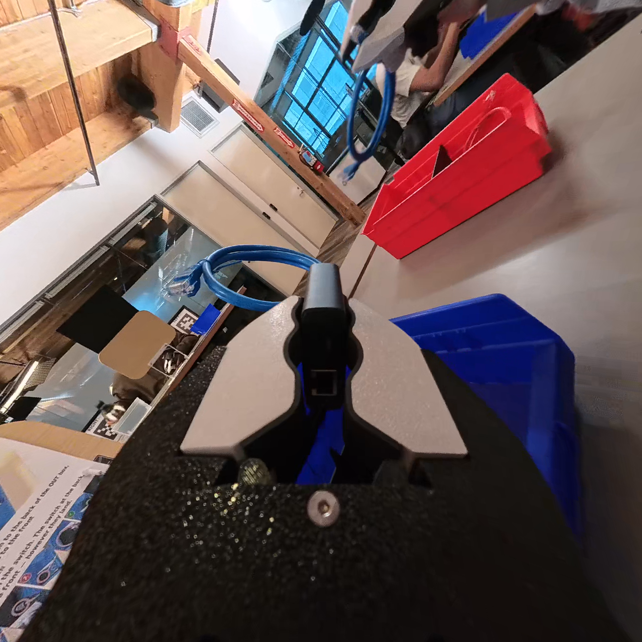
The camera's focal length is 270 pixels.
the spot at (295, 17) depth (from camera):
160in.
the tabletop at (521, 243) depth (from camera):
14in.
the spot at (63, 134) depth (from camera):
128in.
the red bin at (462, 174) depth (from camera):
16in.
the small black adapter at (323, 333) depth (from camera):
4in.
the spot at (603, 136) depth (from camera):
14in.
